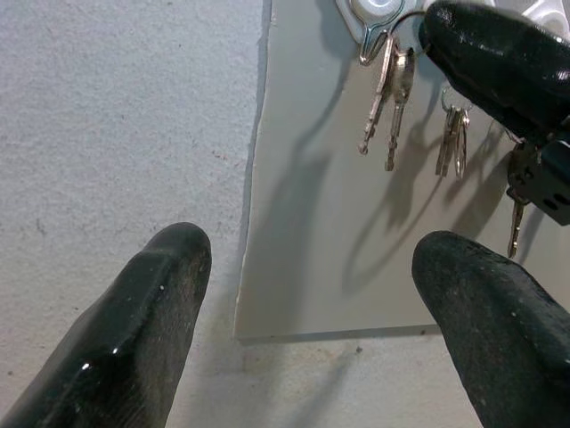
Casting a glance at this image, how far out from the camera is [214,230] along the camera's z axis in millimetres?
196

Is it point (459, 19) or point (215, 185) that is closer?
point (459, 19)

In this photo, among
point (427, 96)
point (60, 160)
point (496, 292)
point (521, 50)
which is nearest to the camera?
point (496, 292)

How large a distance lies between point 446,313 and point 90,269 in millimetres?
169

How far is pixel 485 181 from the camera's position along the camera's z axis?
23.8cm

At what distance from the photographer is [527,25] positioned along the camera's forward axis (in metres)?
0.128

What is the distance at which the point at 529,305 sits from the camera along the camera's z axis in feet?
0.208

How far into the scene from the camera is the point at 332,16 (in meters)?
0.180

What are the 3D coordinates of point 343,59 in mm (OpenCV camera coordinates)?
(28, -82, 188)

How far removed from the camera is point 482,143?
0.228 m

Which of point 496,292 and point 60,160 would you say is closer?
point 496,292

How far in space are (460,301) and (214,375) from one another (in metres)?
0.186

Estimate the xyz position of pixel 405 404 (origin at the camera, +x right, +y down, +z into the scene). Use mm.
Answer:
(92, 149, 285)

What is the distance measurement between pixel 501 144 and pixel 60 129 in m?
0.251

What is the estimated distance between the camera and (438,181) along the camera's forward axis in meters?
0.227

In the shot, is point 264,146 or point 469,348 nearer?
point 469,348

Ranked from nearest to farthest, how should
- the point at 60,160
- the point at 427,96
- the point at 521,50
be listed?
the point at 521,50
the point at 60,160
the point at 427,96

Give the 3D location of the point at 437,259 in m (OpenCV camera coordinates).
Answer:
(0.038, 0.011, 0.092)

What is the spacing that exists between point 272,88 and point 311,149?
0.124 ft

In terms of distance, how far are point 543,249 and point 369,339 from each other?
0.151 meters

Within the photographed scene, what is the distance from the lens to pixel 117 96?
0.536 ft

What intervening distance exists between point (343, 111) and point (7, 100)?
15.5 centimetres

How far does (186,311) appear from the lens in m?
0.081
